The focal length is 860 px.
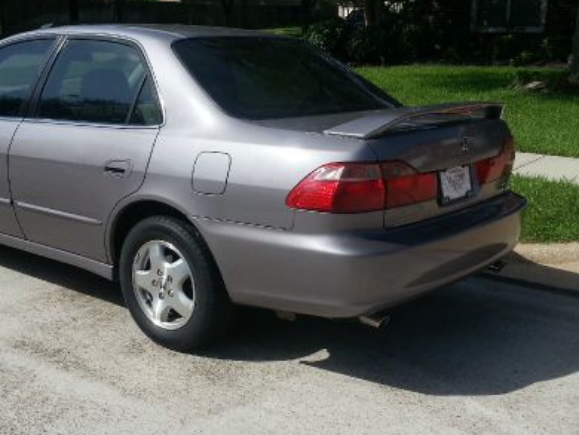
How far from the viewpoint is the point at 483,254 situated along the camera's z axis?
4435 millimetres

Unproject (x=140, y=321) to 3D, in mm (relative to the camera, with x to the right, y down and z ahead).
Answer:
(-800, 557, 4582)

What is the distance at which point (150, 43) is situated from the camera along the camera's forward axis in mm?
4669

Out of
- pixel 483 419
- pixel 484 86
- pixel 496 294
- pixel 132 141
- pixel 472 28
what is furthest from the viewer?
pixel 472 28

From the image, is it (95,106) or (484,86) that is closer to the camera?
(95,106)

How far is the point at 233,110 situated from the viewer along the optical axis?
4330 mm

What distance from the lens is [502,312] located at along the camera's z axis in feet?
16.7

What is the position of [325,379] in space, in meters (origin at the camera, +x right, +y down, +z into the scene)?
(0.18, 0.79, 4.18)

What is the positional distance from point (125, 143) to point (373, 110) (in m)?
1.41

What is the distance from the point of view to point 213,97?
4372mm

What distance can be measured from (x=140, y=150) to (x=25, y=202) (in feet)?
3.50

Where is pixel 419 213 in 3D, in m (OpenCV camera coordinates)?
(0.61, -0.02, 4.06)

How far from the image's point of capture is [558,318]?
16.4ft

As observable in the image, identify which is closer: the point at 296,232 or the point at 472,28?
the point at 296,232

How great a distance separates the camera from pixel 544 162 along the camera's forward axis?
862 centimetres

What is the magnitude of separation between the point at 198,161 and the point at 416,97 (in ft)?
30.1

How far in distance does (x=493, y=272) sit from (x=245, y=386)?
1.95 metres

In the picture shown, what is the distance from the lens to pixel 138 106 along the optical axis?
15.1ft

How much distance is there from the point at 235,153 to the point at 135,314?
44.4 inches

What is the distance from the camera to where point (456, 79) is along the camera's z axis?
15.5 metres

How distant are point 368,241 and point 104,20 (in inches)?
1495

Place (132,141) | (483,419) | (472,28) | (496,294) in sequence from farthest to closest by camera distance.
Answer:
(472,28), (496,294), (132,141), (483,419)
